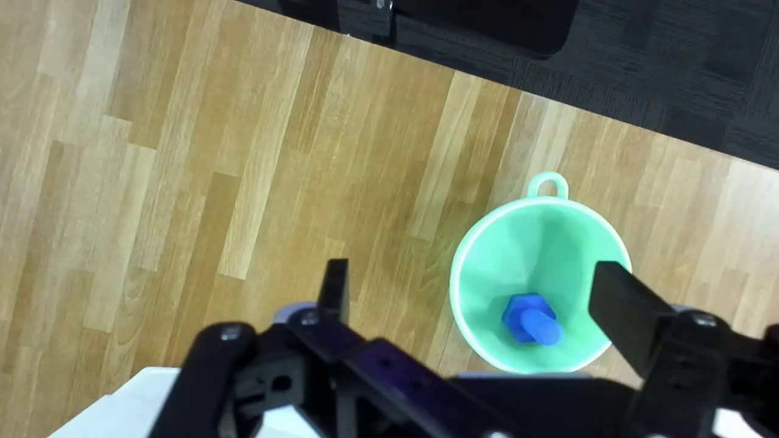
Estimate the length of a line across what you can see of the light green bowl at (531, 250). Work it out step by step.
True span ≈ 15.8 cm
Opposite edges: (475, 351), (606, 220)
Apparent span = √((606 - 475)² + (351 - 220)²) = 185 px
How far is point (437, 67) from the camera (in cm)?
41.8
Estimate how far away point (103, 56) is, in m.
0.407
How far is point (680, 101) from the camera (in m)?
1.187
